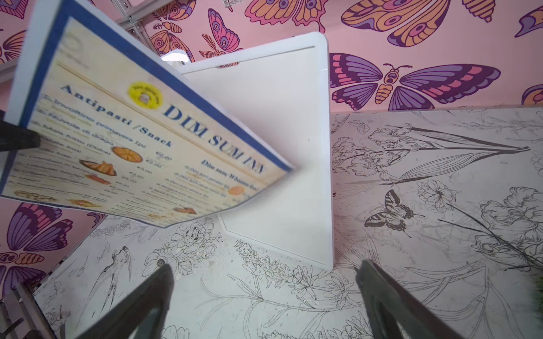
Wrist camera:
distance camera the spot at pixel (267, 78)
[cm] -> 20.8 centimeters
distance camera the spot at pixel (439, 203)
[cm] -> 32.4 centimeters
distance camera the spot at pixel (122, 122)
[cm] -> 14.5 centimeters
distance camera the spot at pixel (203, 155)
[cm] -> 18.1 centimeters
